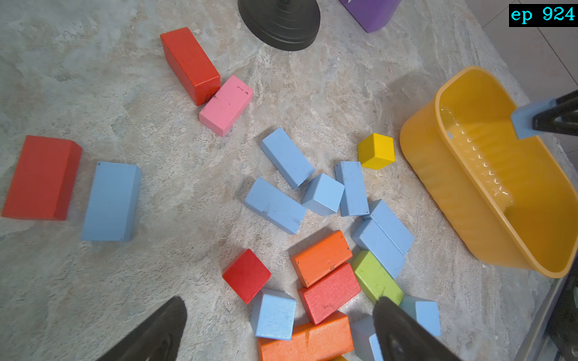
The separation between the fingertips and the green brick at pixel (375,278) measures 15.3 cm.
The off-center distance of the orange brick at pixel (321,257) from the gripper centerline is 3.9 cm to the right.
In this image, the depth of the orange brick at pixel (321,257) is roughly 19.6 cm.
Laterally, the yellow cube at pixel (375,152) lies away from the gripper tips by 10.7 cm to the right.
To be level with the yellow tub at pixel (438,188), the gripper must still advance 16.4 cm.
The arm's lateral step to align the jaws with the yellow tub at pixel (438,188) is 19.7 cm to the right.
